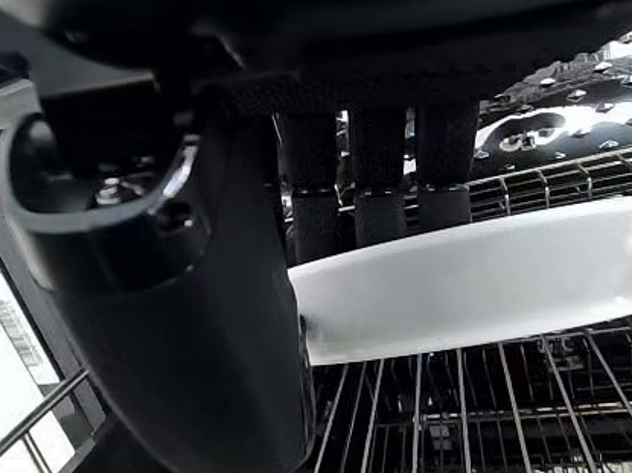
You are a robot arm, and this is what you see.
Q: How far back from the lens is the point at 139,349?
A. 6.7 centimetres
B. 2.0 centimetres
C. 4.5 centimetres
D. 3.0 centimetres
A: A.
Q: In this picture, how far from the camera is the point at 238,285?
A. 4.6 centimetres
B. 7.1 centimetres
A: B.
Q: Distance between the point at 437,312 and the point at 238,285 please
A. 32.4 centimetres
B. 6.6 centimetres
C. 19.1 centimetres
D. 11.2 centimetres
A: B.
